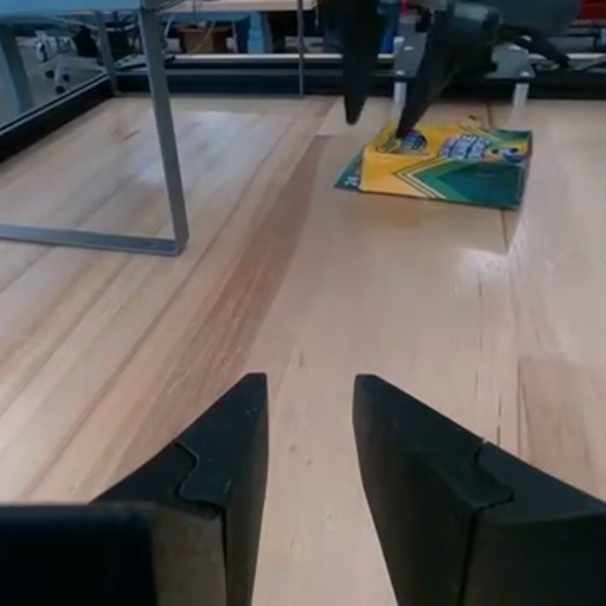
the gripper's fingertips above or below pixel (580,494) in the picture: above
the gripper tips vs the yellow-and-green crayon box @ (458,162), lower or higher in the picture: lower
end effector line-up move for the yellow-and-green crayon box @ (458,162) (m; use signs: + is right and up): (0.11, 0.03)
